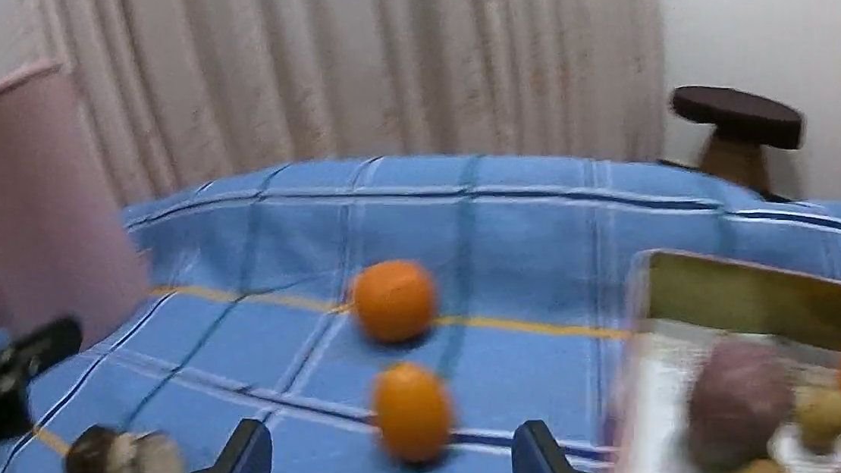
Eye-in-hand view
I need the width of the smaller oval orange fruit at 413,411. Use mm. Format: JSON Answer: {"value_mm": 32}
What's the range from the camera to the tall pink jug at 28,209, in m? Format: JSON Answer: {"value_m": 0.248}
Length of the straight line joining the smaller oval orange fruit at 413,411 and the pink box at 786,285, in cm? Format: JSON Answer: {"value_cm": 19.5}
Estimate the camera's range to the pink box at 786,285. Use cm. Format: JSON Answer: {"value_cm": 16.8}
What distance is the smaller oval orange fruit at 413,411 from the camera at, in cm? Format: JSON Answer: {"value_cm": 17.3}
